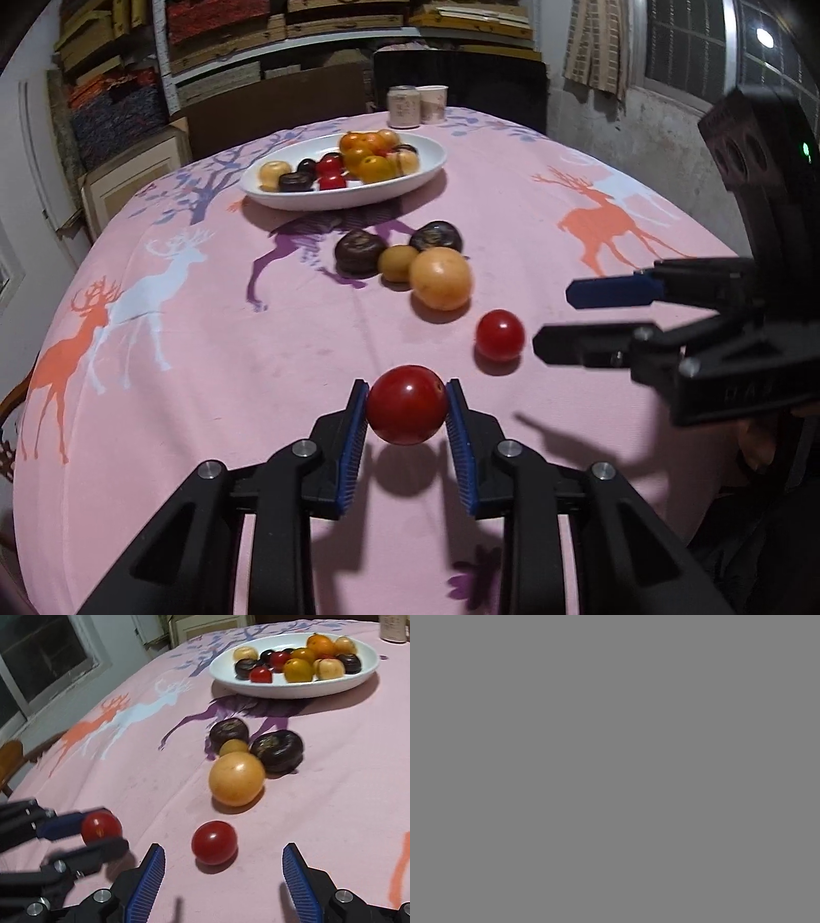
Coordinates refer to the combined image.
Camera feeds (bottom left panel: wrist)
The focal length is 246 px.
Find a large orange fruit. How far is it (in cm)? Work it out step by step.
Pixel: (236, 778)
Edges: (223, 804), (249, 753)
Size in the image = √((249 − 223)² + (804 − 753)²) = 57 px
Physical size ≈ 4.3 cm
Distance from the camera = focal length × physical size / size in the image = 246 × 4.3 / 57 = 18.6 cm
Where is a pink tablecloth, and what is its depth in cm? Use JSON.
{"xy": [362, 793], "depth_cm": 16.7}
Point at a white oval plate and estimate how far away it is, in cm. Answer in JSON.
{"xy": [302, 689], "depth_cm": 23.9}
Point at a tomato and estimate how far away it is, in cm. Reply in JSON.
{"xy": [100, 828], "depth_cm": 14.4}
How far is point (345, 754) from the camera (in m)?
0.20
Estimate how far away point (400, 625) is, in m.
0.34
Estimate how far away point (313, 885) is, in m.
0.08
